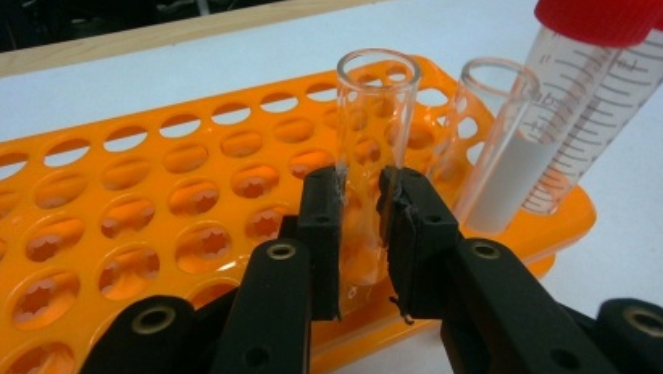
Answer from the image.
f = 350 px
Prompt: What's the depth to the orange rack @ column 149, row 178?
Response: It's roughly 0.133 metres from the lens.

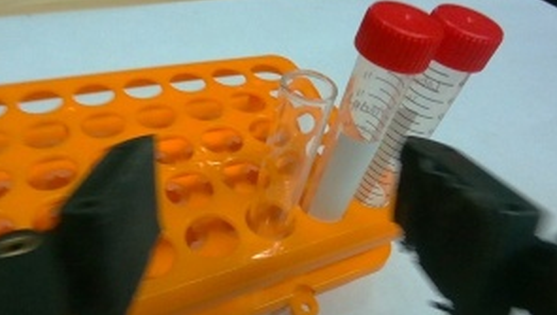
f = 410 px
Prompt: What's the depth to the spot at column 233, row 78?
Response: It's roughly 0.234 metres from the lens.

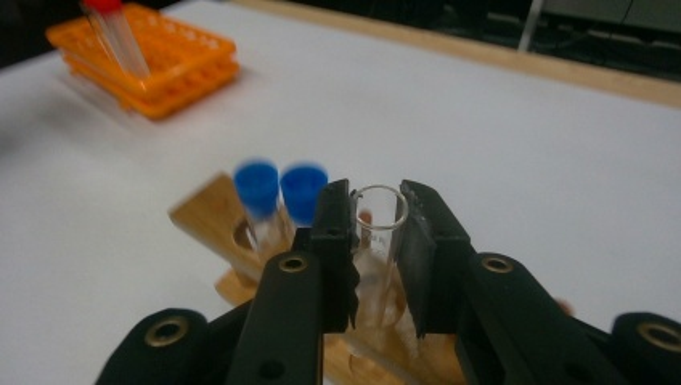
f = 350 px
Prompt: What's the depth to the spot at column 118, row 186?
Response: It's roughly 0.306 metres from the lens.

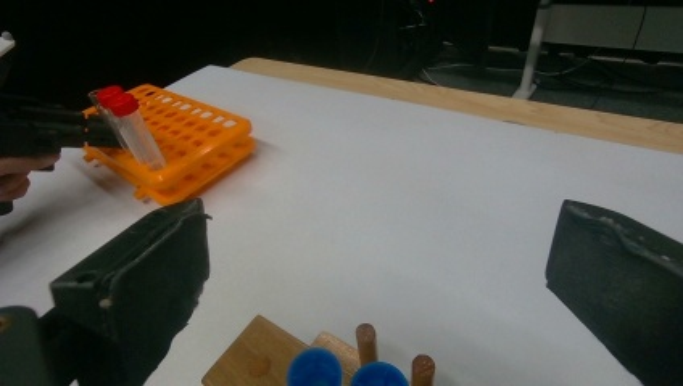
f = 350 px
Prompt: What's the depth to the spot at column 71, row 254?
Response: It's roughly 0.327 metres from the lens.

